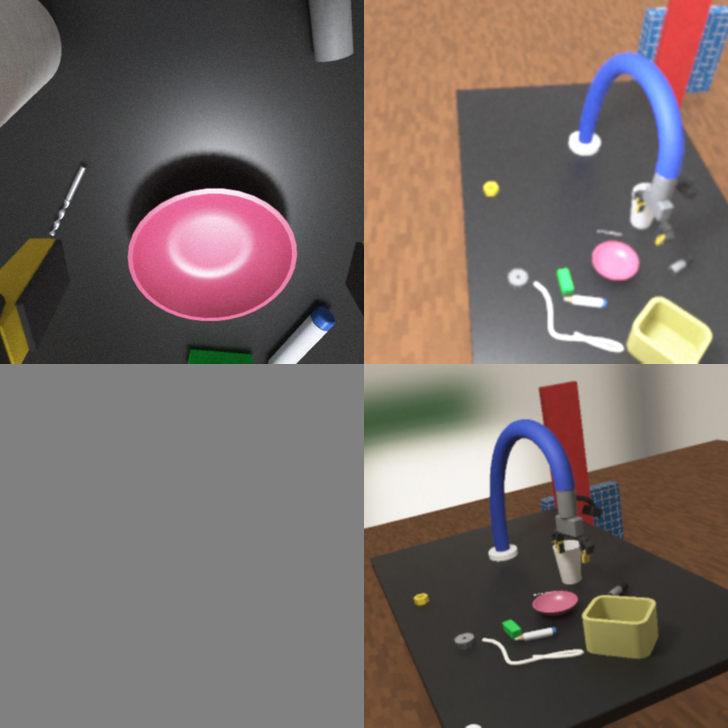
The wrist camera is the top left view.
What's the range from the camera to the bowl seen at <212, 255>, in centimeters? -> That's 23.7 centimeters.
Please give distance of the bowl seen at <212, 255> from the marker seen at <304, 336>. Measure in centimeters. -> Looks like 10.5 centimeters.
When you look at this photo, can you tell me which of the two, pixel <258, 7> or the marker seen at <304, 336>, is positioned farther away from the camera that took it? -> The marker seen at <304, 336> is more distant.
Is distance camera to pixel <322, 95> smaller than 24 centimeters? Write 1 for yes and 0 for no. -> 1
